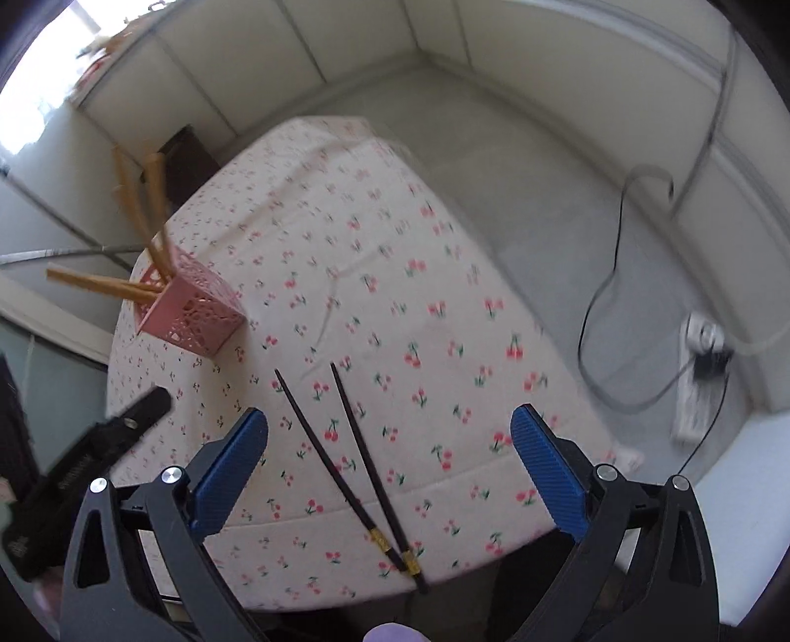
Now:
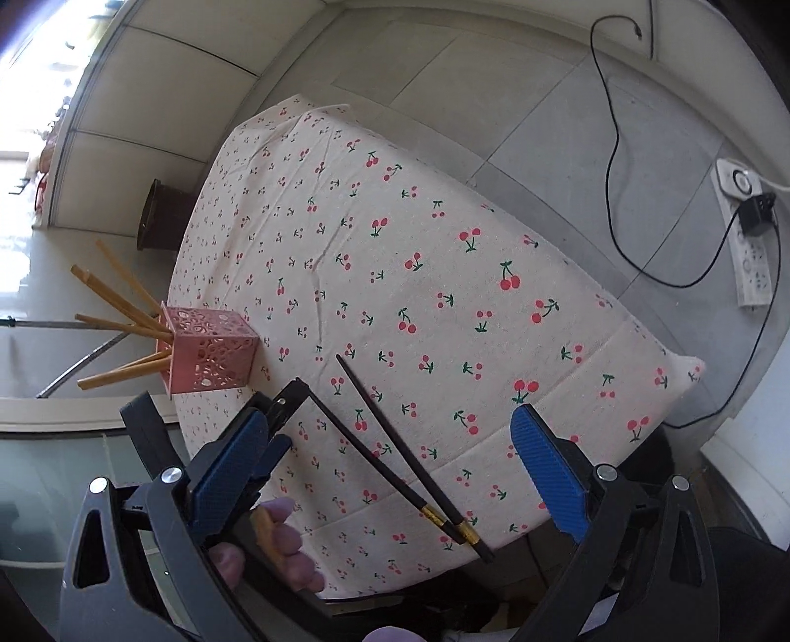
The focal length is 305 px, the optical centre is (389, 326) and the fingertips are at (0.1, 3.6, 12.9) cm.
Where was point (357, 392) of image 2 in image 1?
[340, 403]
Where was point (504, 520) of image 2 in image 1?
[449, 556]
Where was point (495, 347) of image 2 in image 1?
[487, 400]
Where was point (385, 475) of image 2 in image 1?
[342, 489]
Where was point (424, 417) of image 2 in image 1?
[402, 444]
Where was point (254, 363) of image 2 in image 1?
[229, 340]
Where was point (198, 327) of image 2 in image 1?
[196, 278]
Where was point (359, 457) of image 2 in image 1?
[318, 465]
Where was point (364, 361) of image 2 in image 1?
[358, 377]
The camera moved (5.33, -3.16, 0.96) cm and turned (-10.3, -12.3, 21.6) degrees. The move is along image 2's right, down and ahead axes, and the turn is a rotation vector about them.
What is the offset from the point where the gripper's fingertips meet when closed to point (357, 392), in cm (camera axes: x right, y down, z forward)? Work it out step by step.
Match in image 1: (340, 403)
Lens distortion: small
Without the rotation = (340, 403) rotated by (10.3, 12.3, -21.6) degrees = (426, 348)
Parallax in x = 426 - 357 = 69 px
Pixels from centre = 426 - 389 = 37 px
Depth = (focal length * move right - pixels from centre * move ahead) / parallax = (305 * 5.33 - 37 * 0.96) / 69 = (1625.65 - 35.52) / 69 = 1590.13 / 69 = 23.0 cm
Right of the camera ~ -2.5 cm
Down from the camera ~ 5.1 cm
Offset = (right, down, depth) - fingertips = (-2.5, 5.1, 23.0) - (0.1, 3.6, 12.9) = (-2.6, 1.5, 10.1) cm
Between the fingers? no
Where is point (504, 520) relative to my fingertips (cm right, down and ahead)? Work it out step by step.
Match in image 1: (449, 556)
Lens distortion: too large to triangulate
Depth by eye ~ 16.2 cm
Right of the camera ~ 7.6 cm
Down from the camera ~ 12.9 cm
Offset = (right, down, depth) - fingertips = (7.6, 12.9, 16.2) - (0.1, 3.6, 12.9) = (7.5, 9.3, 3.3) cm
Between the fingers? no
